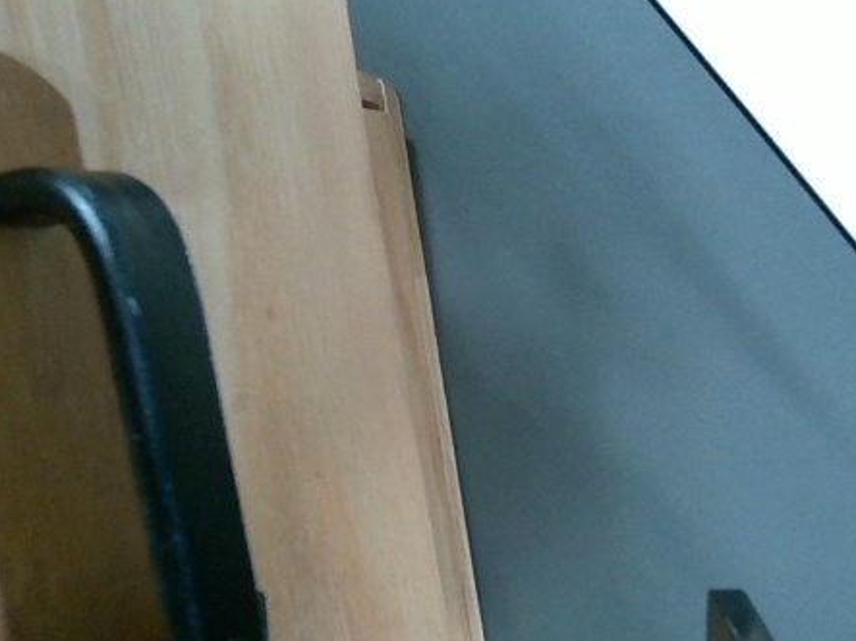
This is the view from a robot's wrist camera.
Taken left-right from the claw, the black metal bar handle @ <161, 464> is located 1.5 in left.
